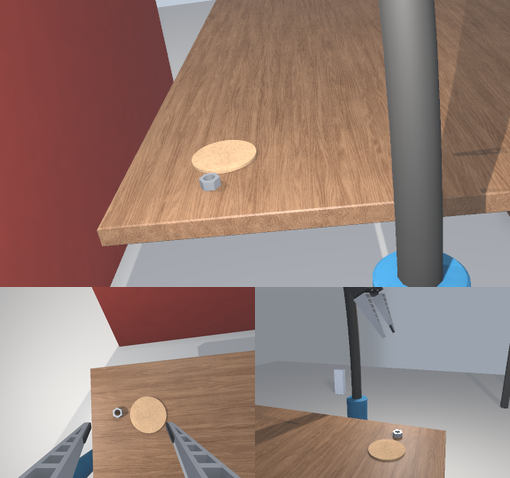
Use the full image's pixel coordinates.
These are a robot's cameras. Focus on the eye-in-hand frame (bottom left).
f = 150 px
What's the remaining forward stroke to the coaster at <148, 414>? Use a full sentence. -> The fingertips would come level with the coaster at <148, 414> after a forward move of 26.3 centimeters.
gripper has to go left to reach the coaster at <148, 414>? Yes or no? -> No
